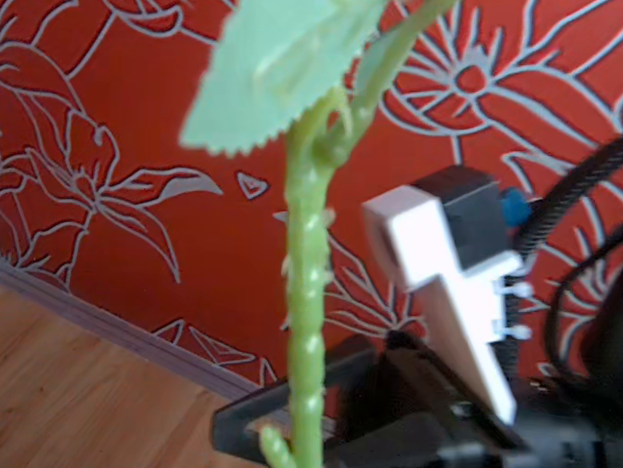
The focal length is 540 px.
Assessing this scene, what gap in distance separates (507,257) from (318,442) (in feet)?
0.473

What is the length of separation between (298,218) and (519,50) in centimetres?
49.1

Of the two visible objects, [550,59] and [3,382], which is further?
[3,382]

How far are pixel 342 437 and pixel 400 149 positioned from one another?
1.234ft

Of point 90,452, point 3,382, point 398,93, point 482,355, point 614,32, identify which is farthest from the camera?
point 3,382

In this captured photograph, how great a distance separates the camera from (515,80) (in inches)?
20.15

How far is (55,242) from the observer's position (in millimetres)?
826

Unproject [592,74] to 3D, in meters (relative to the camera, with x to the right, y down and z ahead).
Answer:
(0.258, -0.139, 0.490)

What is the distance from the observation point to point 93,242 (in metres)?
0.800

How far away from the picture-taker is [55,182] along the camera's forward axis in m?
0.768

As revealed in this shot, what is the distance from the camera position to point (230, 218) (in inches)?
27.39

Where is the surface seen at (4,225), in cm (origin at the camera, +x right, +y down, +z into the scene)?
(-48.9, -1.7, 84.8)

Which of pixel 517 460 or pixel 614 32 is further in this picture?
pixel 614 32

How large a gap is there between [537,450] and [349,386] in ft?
0.259

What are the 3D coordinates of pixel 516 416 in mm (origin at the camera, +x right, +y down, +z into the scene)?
(83, 68, 227)

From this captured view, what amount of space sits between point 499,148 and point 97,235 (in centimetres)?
56.8

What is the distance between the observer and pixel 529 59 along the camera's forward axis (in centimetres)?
49.9

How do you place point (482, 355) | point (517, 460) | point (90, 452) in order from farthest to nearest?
point (90, 452), point (482, 355), point (517, 460)

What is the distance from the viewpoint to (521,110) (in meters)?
0.523

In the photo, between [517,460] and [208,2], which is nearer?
[517,460]

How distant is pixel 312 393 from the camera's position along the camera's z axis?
8.5 cm

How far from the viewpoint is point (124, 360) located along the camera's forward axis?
734 millimetres

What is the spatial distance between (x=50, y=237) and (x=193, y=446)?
38.4 centimetres
